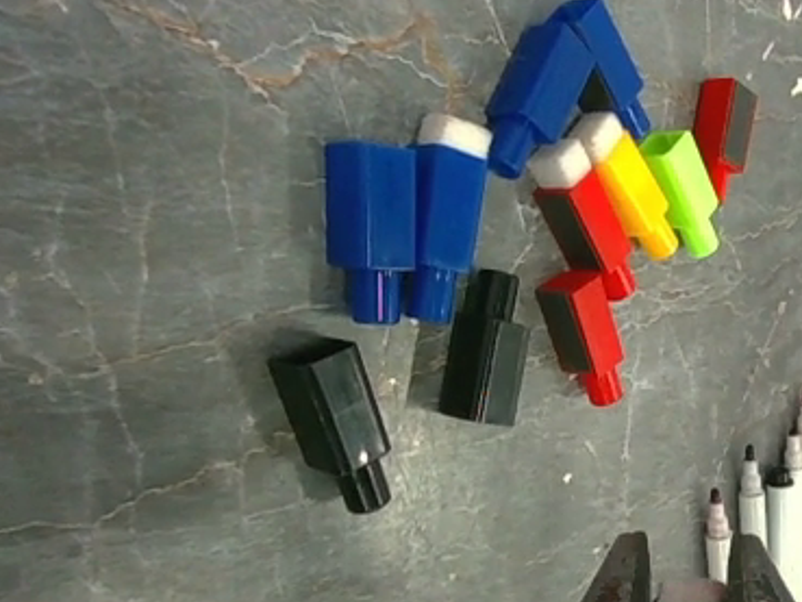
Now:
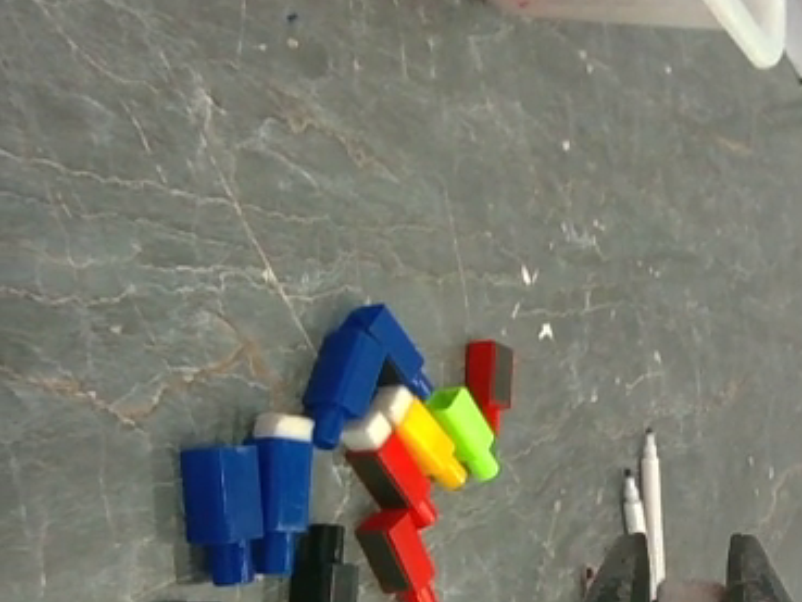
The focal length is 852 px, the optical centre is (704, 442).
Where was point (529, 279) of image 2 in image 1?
[790, 13]
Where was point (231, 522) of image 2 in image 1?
[373, 242]
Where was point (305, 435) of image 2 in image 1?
[479, 150]
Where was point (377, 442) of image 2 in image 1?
[570, 179]
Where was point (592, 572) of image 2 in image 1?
out of view
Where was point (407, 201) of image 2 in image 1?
out of view
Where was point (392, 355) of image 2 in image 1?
[602, 67]
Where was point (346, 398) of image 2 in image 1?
[537, 113]
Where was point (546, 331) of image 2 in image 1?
[801, 87]
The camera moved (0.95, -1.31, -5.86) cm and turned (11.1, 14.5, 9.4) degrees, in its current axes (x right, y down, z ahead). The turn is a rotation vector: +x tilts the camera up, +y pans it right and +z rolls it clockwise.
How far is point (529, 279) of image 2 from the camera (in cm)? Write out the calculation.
Same point in image 1: (790, 13)
Lens distortion: small
Without the rotation = (790, 13) rotated by (-11.1, -14.5, -9.4) degrees = (520, 208)
Shift in y = 208 - 279 = -71 px
Pixels from centre = 208 - 442 = -234 px
Depth = (focal length * move down - pixels from centre * move ahead) / shift = (852 * (-1.31) - (-234) * (-5.86)) / (-71) = (-1116.12 - 1371.24) / (-71) = -2487.36 / (-71) = 35.0 cm
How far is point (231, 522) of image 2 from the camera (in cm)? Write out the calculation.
Same point in image 1: (373, 242)
Lens distortion: small
Without the rotation = (373, 242) rotated by (-11.1, -14.5, -9.4) degrees = (83, 476)
Shift in x = 83 - 231 = -148 px
Pixels from centre = 83 - 704 = -621 px
Depth = (focal length * move right - pixels from centre * move ahead) / shift = (852 * 0.95 - (-621) * (-5.86)) / (-148) = (809.4 - 3639.06) / (-148) = -2829.66 / (-148) = 19.1 cm
